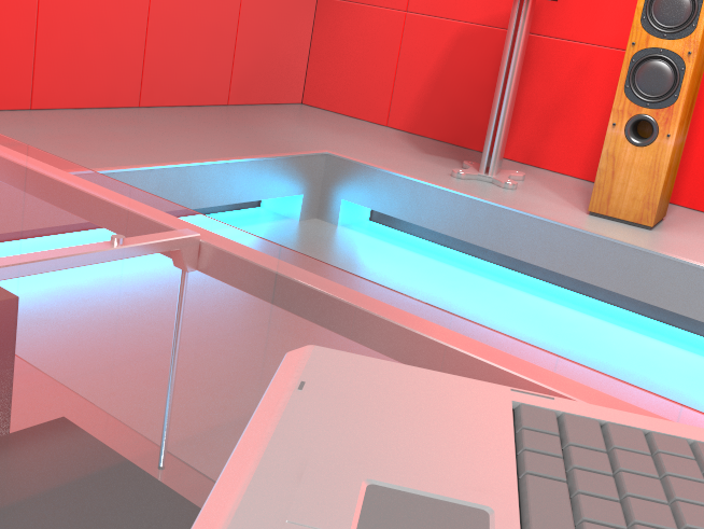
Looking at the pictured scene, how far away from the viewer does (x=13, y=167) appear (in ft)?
2.60

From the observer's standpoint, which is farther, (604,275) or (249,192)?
(249,192)

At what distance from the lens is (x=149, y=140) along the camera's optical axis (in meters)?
3.14

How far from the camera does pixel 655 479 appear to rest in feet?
1.33

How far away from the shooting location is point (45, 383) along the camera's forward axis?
43cm

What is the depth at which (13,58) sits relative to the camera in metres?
3.20

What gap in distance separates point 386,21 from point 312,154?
106cm

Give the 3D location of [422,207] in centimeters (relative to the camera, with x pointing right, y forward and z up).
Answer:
(24, 322, 19)

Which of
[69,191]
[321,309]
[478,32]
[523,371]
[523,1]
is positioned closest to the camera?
[523,371]

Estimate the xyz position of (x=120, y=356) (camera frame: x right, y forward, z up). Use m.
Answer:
(-0.12, 0.48, -0.05)

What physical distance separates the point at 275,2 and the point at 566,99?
134 cm

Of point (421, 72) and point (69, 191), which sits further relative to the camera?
point (421, 72)

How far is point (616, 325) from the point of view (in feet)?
9.47

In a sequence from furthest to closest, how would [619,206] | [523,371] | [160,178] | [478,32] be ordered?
[478,32] → [619,206] → [160,178] → [523,371]

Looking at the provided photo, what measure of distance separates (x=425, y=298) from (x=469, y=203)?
443 mm

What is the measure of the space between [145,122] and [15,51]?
0.52 metres

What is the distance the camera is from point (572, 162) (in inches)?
147

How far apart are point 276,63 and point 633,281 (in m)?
2.08

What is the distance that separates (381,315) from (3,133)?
2.59m

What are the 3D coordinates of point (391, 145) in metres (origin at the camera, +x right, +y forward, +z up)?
(0.15, 3.77, 0.47)

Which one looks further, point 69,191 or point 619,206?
point 619,206

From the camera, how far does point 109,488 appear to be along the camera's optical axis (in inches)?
14.3

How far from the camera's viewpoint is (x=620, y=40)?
354 cm
